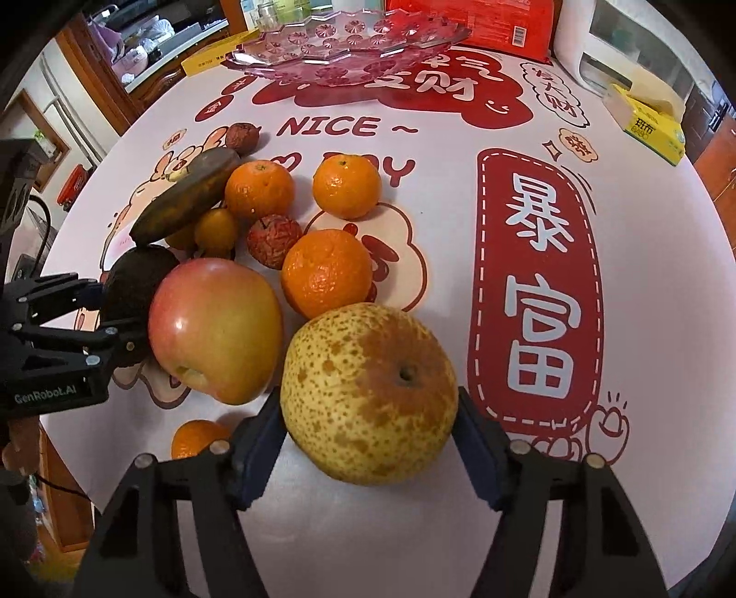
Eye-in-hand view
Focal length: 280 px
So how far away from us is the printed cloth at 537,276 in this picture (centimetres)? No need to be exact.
15cm.
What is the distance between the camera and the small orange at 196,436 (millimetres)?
104mm.
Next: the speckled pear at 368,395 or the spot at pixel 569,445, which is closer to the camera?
The speckled pear at 368,395.
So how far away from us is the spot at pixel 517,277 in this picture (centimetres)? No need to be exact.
15cm.
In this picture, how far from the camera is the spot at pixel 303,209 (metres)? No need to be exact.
0.18m.
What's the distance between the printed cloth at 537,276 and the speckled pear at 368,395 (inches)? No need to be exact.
5in.
